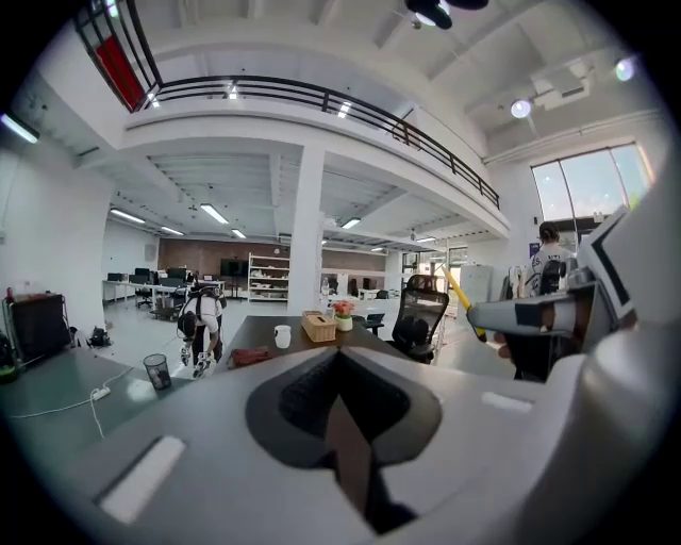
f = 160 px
pixel <428, 220> vs pixel <291, 284> nearer camera:
pixel <291, 284>
pixel <325, 179> depth from viewpoint:
2.22 metres
pixel <421, 323> depth estimate:
1.23 metres
which farther pixel <255, 271> or pixel <356, 127>:
pixel <255, 271>
pixel <413, 312> z distance from camera:
1.33 metres
